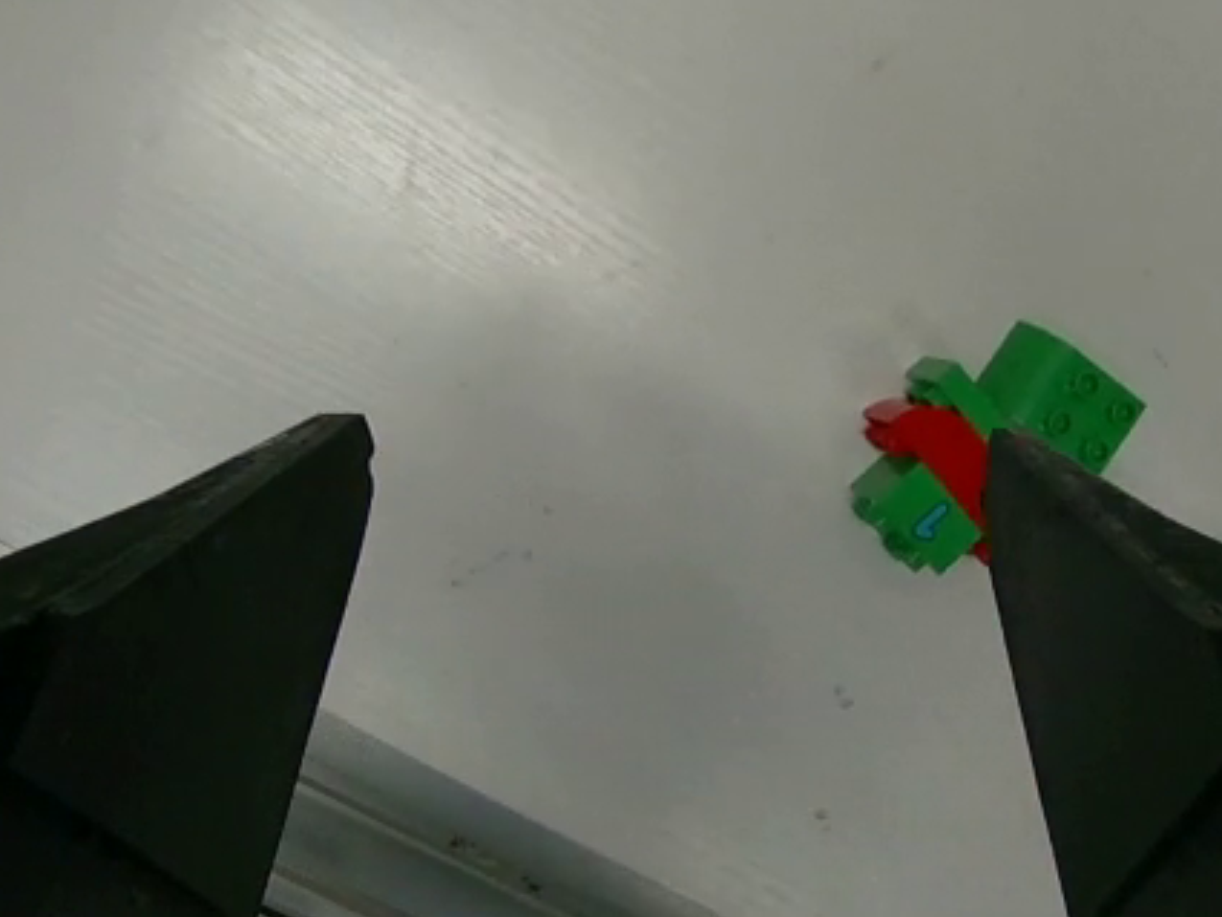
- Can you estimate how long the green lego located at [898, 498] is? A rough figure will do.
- Looks like 4 cm.
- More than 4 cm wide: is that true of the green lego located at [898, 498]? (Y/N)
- N.
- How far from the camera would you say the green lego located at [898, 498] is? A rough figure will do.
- Its depth is about 35 cm.
